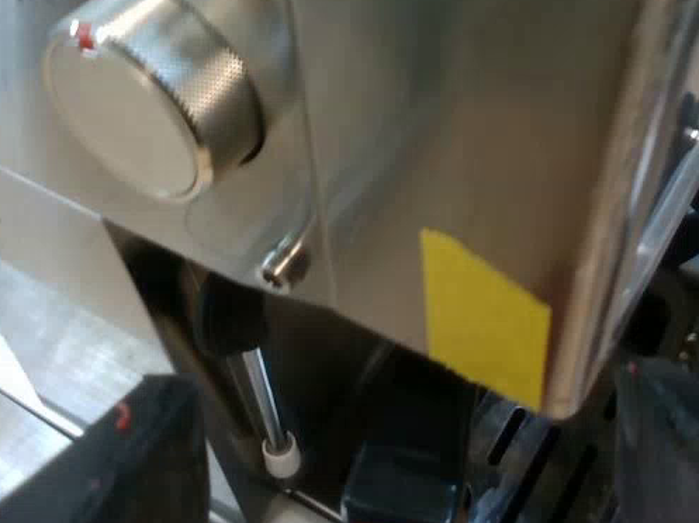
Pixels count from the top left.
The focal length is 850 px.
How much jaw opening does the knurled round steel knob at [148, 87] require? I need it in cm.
3.7
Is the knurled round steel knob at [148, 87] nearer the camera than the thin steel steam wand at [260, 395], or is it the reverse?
knurled round steel knob
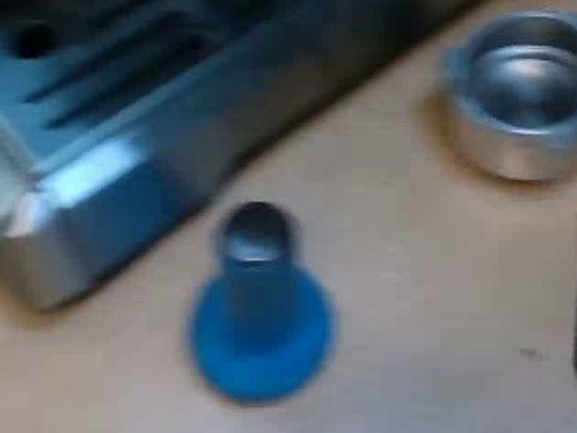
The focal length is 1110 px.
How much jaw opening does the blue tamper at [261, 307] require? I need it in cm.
4.6
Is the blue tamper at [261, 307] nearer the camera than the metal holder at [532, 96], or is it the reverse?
blue tamper
